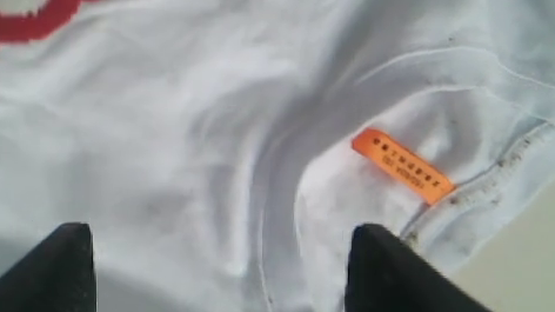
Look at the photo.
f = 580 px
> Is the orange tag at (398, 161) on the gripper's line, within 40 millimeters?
No.
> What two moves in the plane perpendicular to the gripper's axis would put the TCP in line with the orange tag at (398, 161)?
75 millimeters right, then 35 millimeters down.
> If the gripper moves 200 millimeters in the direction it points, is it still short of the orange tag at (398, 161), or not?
No.
